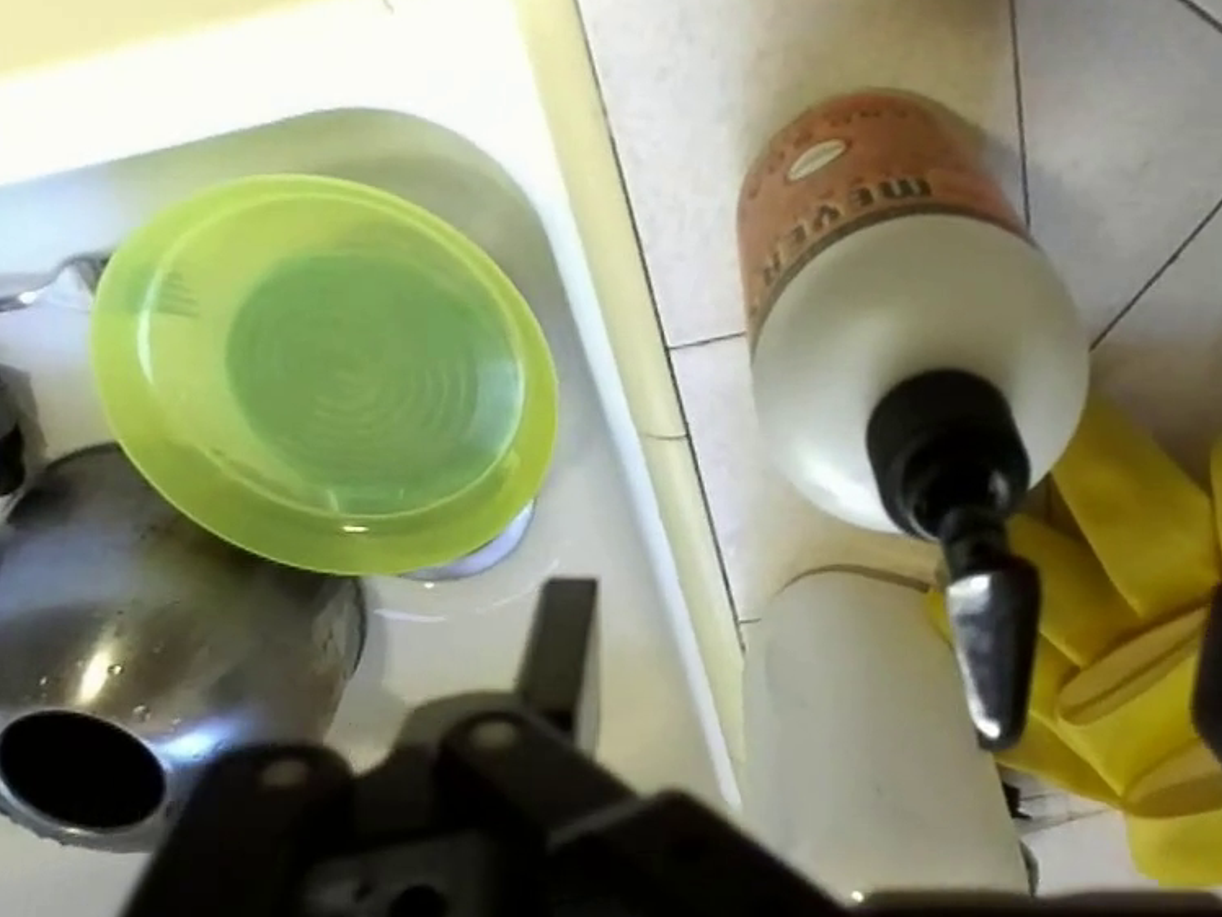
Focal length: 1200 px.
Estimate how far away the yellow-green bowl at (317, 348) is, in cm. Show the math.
Physical span ~ 18.1 cm
Edges: (93, 375), (553, 375)
Span in pixels = 553 - 93 = 460 px
Distance from the camera = focal length * physical span / span in pixels = 1200 * 18.1 / 460 = 47.2 cm
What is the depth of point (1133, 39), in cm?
31.0
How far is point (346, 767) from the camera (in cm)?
11.2
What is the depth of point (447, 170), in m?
0.500
